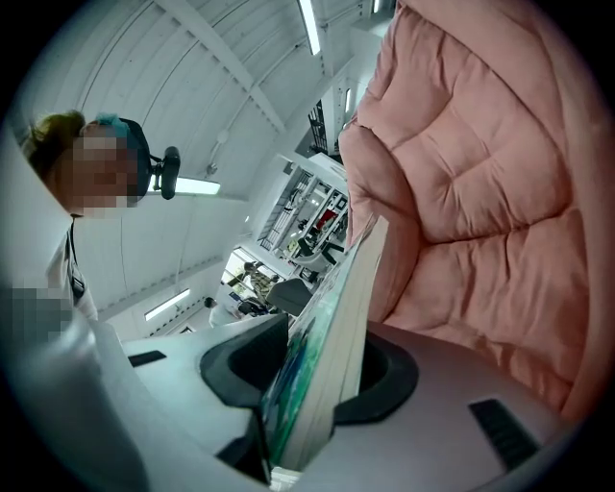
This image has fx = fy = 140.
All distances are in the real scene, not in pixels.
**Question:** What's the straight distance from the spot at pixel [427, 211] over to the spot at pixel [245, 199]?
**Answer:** Looks like 3.61 metres.

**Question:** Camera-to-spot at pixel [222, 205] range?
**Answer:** It's roughly 2.73 metres from the lens.

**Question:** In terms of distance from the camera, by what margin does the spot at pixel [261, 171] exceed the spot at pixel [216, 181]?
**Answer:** 0.83 metres, approximately.

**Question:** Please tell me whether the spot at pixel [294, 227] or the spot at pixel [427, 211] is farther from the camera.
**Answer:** Looks like the spot at pixel [294, 227].

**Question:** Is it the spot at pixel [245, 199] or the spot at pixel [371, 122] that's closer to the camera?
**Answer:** The nearer one is the spot at pixel [371, 122].

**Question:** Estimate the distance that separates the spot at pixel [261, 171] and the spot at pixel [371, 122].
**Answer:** Close to 3.31 metres.

